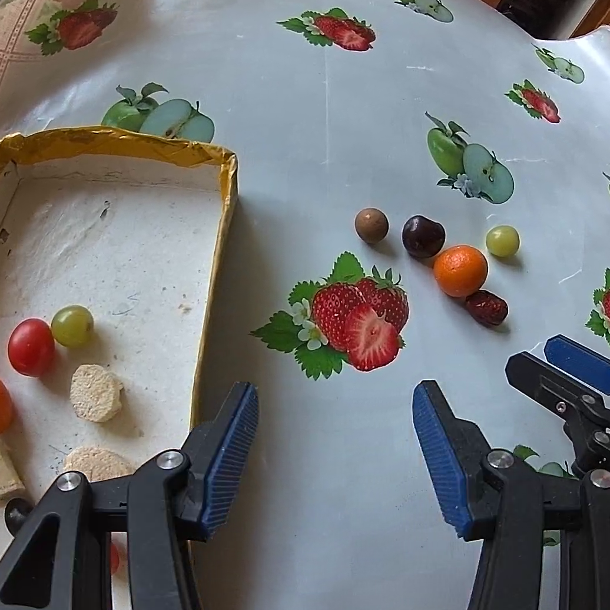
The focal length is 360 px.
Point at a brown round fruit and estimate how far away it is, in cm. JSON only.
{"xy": [370, 219], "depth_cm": 22.4}
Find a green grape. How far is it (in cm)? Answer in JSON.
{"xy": [73, 325], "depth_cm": 15.7}
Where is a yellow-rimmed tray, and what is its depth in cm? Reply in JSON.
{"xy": [102, 219], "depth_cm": 19.9}
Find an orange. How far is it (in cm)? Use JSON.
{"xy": [462, 264], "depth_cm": 21.6}
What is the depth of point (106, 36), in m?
0.22
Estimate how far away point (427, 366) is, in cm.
21.4
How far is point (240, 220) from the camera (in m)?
0.22
